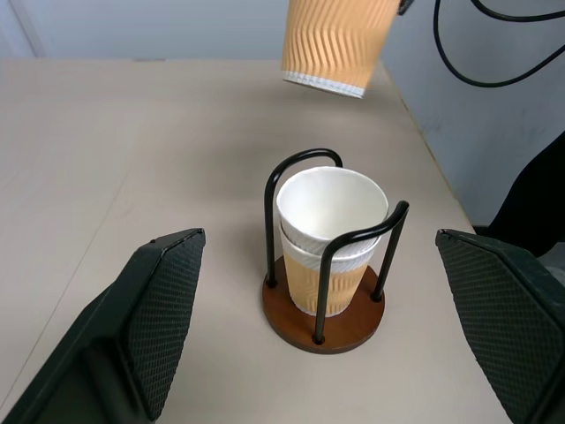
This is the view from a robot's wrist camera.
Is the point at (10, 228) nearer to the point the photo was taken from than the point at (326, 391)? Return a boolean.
False
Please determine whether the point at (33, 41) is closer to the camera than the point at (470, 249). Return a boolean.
False
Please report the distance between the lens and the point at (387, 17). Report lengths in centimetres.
Looks like 19.3 cm.
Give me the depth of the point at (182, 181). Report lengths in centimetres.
Roughly 40.8 cm from the viewpoint.
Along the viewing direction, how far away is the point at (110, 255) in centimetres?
Somewhere near 33.4 cm.
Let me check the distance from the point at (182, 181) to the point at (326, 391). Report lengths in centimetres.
roughly 27.4 cm
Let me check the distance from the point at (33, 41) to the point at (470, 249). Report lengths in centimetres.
Approximately 97.4 cm.
